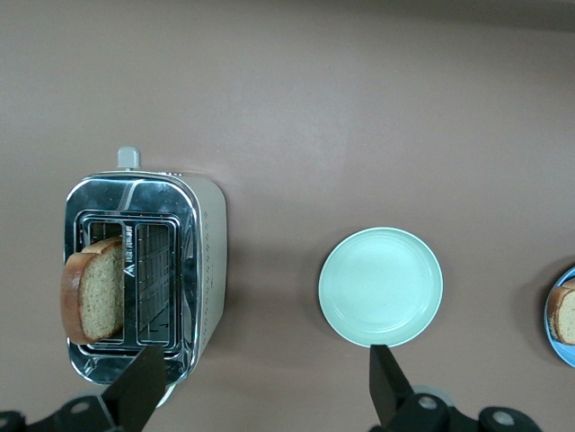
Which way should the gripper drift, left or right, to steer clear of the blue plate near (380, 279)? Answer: left
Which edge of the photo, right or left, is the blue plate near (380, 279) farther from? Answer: left
